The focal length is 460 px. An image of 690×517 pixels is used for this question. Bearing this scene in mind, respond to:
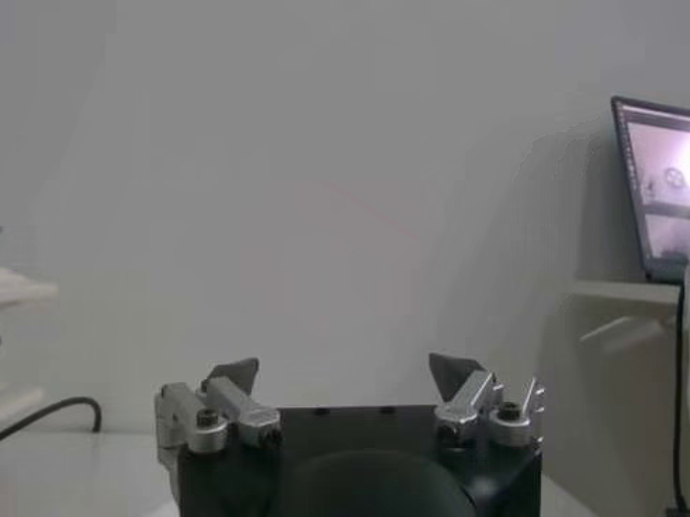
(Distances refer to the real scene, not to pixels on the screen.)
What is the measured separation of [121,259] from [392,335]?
1.142 feet

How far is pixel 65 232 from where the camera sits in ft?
1.74

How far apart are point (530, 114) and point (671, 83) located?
22.1cm

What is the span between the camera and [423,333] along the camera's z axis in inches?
24.22

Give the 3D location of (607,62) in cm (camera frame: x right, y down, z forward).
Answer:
(36.9, -27.5, 65.9)

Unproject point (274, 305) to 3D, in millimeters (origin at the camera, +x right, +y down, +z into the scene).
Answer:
(-88, 59, 576)

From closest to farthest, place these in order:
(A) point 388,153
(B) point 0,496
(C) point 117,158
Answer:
(B) point 0,496 → (C) point 117,158 → (A) point 388,153

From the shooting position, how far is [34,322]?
1.715 ft

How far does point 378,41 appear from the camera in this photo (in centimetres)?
59.9

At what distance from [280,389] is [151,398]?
0.15m

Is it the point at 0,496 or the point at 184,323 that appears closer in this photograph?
the point at 0,496

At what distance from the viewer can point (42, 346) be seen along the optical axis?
1.719ft

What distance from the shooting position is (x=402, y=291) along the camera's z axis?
610 mm

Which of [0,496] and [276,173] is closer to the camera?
[0,496]

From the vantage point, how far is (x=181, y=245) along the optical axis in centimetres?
55.4

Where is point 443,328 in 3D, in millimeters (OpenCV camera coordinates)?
(131, 93, 621)

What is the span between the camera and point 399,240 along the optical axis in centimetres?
61.0

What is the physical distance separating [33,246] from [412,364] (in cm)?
48.3

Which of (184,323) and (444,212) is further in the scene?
(444,212)

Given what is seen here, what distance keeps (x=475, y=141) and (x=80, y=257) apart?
0.52 meters

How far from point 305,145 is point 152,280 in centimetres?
25.0

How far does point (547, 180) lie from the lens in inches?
25.69

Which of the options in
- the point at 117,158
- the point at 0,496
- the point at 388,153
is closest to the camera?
the point at 0,496
